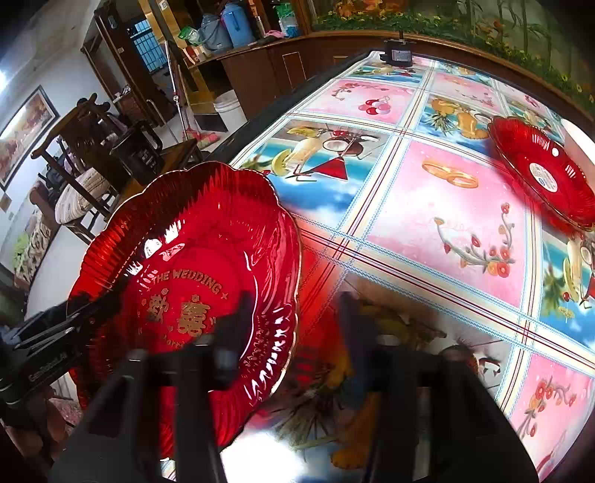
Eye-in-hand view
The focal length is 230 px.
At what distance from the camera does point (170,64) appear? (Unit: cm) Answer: 120.0 cm
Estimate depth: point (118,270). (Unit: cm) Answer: 15.6 cm
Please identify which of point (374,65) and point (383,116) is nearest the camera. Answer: point (383,116)
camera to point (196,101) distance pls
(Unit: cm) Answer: 159.5 cm
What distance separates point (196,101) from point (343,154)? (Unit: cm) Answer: 202.9 cm
